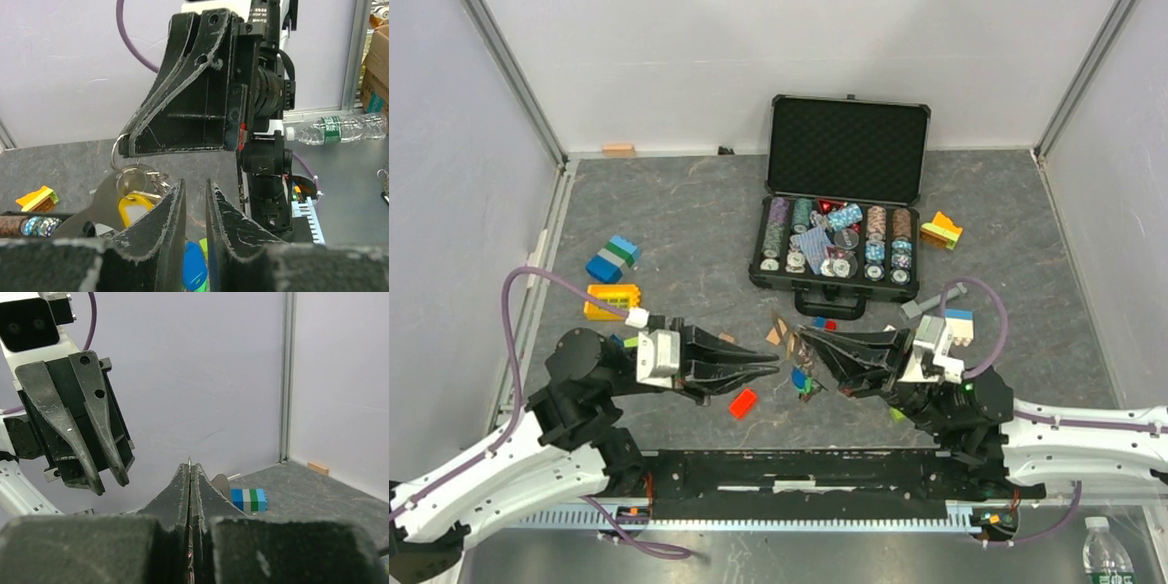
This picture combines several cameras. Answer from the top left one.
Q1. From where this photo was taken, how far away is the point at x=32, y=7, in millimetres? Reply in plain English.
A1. The distance between the lens and the point at x=32, y=7 is 718 millimetres.

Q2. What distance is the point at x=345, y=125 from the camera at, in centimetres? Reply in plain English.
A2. The estimated depth of the point at x=345, y=125 from the camera is 66 centimetres.

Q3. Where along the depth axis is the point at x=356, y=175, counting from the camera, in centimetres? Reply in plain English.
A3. The camera is separated from the point at x=356, y=175 by 61 centimetres.

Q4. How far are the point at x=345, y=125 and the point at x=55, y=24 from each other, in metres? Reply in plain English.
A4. Going straight from the point at x=345, y=125 to the point at x=55, y=24 covers 0.73 metres.

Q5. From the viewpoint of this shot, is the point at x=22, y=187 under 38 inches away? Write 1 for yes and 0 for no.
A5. 1

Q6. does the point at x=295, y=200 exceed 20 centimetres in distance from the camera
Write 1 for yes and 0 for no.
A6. 1

